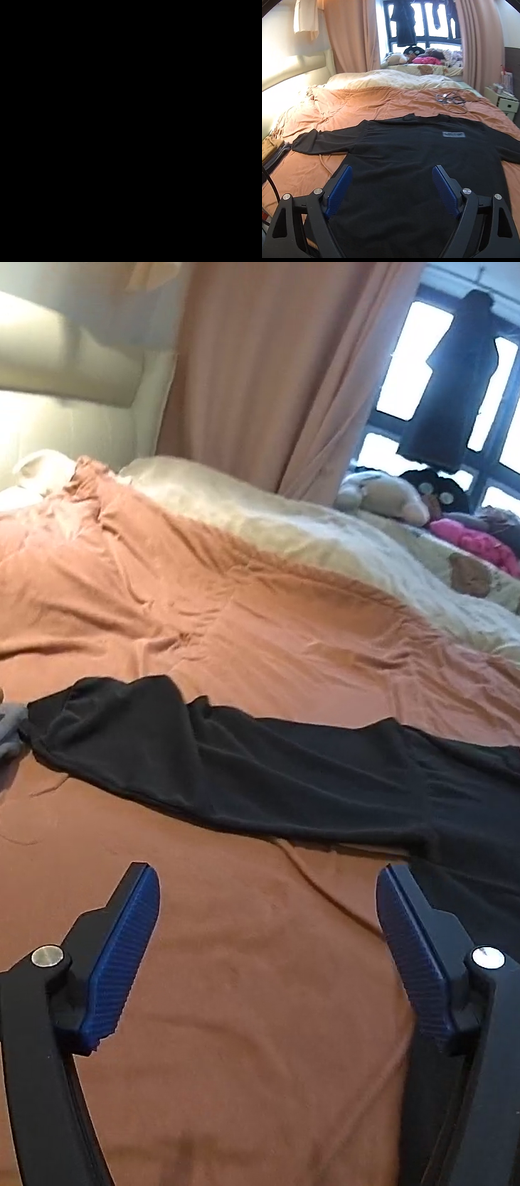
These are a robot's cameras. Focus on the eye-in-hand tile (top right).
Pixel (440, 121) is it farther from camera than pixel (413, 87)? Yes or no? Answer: no
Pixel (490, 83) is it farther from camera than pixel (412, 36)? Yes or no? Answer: no
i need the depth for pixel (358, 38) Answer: About 1.31 metres.
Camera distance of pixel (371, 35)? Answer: About 1.26 metres.
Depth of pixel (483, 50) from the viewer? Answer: Depth: 1.09 metres.
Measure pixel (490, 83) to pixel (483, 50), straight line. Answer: Around 0.50 metres, point to point.
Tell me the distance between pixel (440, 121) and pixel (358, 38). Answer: Estimated: 1.54 metres.
